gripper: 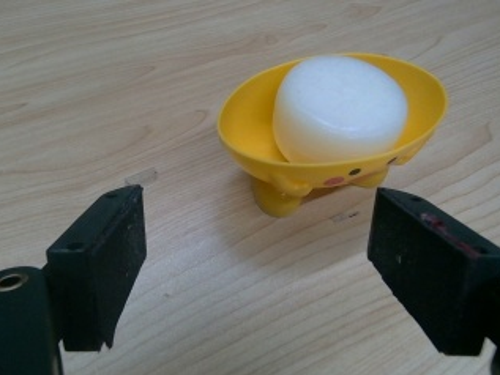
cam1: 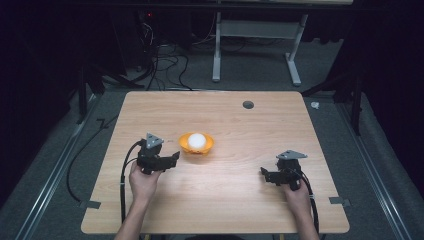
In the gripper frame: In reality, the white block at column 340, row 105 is 6.4 cm wide.
